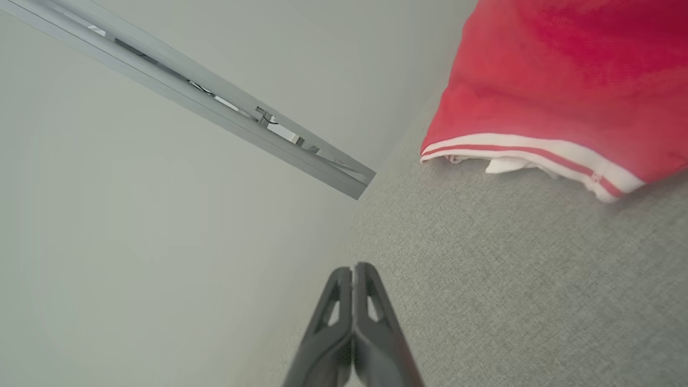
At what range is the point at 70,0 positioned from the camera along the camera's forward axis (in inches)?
20.60

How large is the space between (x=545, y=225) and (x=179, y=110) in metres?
0.607

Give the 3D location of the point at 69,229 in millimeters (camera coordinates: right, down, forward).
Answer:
(-522, 69, 691)

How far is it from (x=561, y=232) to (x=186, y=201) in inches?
25.96

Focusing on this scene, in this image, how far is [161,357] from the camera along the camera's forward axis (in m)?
0.855

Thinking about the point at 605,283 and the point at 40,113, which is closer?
the point at 605,283

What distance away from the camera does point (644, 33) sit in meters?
0.158

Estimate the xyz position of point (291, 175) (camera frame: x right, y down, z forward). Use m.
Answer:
(-0.099, -0.033, 0.697)

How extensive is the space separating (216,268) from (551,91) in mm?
717

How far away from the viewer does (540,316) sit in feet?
0.526

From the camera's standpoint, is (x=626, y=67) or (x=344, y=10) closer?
(x=626, y=67)

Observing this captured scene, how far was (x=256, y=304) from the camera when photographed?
32.13 inches

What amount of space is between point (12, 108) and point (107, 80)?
15.5 cm

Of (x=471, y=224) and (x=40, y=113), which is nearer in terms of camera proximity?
(x=471, y=224)

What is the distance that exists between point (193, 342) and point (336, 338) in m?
0.905

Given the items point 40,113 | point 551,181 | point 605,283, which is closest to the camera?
point 605,283

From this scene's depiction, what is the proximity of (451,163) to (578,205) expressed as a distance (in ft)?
0.387

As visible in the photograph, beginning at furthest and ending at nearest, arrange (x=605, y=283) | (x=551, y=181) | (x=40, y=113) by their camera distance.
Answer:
1. (x=40, y=113)
2. (x=551, y=181)
3. (x=605, y=283)

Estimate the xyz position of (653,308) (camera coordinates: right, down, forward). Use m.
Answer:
(0.112, 0.041, 0.126)

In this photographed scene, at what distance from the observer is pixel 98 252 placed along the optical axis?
0.720 metres

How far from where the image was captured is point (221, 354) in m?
0.874

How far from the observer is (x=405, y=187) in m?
0.334

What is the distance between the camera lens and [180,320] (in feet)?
2.671
